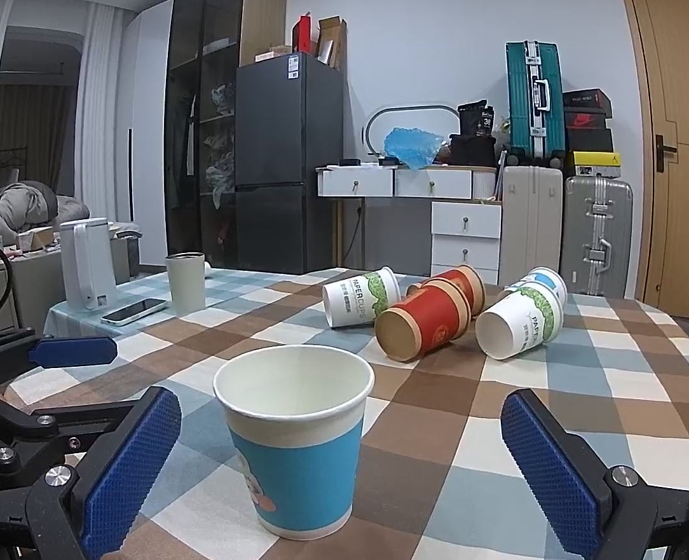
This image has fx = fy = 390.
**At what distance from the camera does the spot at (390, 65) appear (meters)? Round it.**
roughly 2.30 m

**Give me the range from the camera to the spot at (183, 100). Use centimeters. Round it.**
roughly 247 cm

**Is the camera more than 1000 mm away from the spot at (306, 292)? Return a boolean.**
false

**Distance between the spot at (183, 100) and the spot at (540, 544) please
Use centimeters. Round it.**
roughly 303 cm

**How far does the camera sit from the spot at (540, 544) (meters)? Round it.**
roughly 0.15 m

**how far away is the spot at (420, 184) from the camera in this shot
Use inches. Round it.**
roughly 75 in

